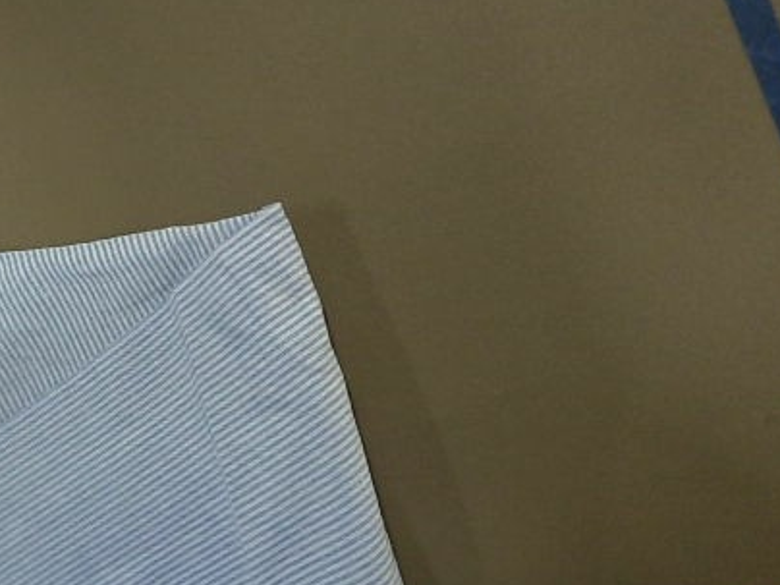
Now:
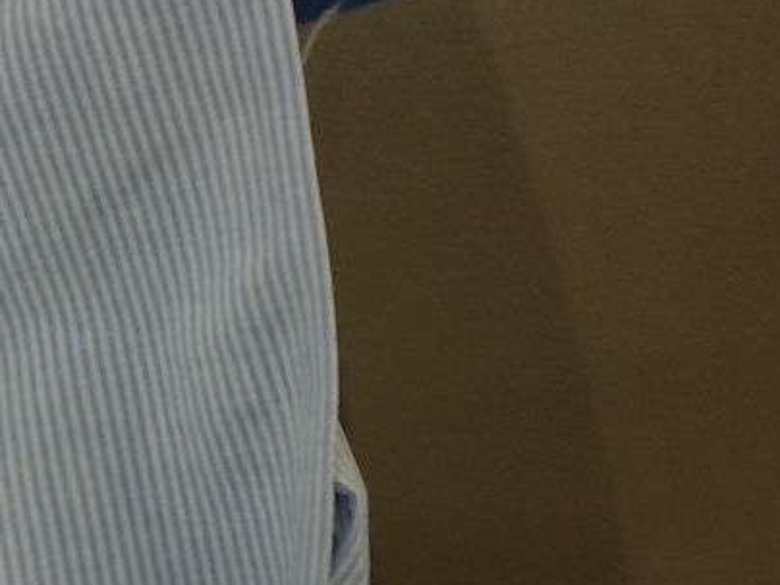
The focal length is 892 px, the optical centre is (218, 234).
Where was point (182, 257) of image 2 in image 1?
out of view
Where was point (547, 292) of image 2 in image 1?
out of view
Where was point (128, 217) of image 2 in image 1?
out of view
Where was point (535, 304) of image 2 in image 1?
out of view
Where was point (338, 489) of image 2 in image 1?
out of view
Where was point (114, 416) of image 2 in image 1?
out of view
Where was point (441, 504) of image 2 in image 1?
out of view
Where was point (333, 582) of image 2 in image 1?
out of view
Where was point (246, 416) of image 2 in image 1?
out of view
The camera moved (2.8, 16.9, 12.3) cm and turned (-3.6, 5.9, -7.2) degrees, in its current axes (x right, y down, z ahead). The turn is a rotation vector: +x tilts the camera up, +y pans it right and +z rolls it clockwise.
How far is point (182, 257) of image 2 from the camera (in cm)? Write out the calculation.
Match in image 1: out of view, so can't triangulate
Estimated depth ≈ 17.3 cm
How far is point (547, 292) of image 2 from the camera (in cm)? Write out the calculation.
Match in image 1: out of view, so can't triangulate
Estimated depth ≈ 16.3 cm
